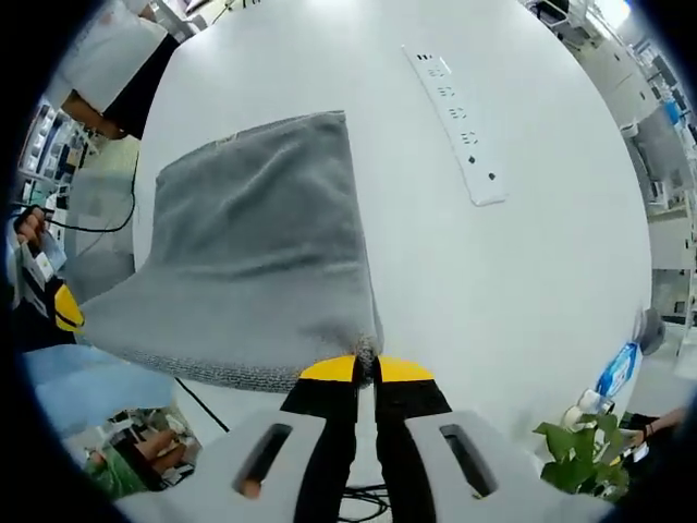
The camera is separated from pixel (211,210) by 26.1 centimeters.
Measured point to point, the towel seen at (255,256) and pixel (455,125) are 30.8 centimeters apart.
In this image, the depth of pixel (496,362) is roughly 24.3 centimeters.
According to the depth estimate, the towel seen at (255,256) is 25.3 centimeters from the camera.
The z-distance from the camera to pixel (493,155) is 25.1 centimeters.
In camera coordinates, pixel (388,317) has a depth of 25.4 centimeters.
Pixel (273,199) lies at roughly 25.7 centimeters from the camera.
